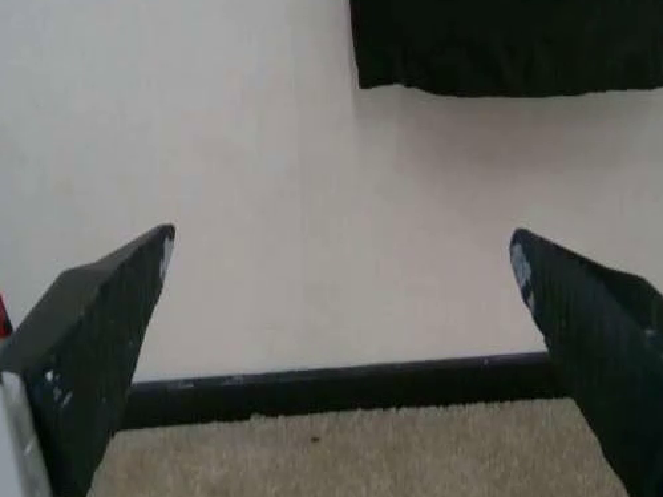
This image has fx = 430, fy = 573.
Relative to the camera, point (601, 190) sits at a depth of 450 mm.
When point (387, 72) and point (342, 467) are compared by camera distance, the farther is point (342, 467).
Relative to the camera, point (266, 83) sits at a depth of 381 mm.
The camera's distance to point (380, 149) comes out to 415 mm.
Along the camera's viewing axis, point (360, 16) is 340 mm out.
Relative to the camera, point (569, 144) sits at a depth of 427 mm.
